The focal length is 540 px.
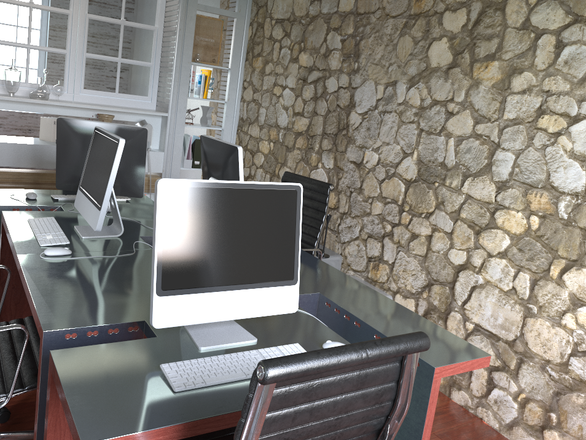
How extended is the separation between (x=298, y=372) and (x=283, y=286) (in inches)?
29.7

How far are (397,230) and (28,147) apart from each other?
294cm

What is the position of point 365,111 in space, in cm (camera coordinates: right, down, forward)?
(48, -72, 360)

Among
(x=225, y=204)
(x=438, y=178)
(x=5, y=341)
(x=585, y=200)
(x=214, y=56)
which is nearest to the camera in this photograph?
(x=225, y=204)

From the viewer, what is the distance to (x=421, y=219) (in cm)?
317

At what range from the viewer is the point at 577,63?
93.6 inches

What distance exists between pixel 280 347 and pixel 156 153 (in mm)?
3508

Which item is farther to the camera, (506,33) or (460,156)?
(460,156)

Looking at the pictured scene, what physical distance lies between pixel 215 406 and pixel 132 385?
0.22 meters

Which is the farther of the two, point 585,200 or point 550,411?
point 550,411

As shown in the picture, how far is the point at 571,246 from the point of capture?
7.98 ft

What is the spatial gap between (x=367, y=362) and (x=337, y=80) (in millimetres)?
3031

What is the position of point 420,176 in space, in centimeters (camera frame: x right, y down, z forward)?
(75, -26, 318)

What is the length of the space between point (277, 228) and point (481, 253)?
4.98 feet

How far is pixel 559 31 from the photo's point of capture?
8.04 feet

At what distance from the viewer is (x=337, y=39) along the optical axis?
381 centimetres

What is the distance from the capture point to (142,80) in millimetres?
4917

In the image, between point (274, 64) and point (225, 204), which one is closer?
point (225, 204)

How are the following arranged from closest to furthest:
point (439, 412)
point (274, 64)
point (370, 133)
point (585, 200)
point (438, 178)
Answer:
1. point (585, 200)
2. point (439, 412)
3. point (438, 178)
4. point (370, 133)
5. point (274, 64)

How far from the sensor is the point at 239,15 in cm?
486

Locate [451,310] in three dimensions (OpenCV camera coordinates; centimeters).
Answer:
(86, 49, 300)

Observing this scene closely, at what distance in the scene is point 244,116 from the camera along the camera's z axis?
5.04 m

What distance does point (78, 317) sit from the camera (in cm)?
170
